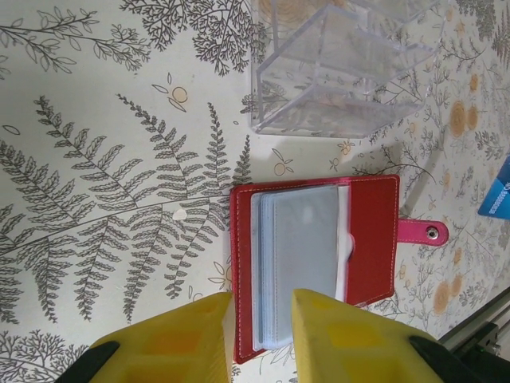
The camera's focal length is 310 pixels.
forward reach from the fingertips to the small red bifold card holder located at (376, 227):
13.9 centimeters.
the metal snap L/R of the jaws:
Right.
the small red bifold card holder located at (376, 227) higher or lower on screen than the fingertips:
Higher.
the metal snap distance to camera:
25.9 centimeters.
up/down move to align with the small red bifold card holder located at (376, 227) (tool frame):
6.1 centimeters down.
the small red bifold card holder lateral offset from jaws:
9.2 centimeters right.
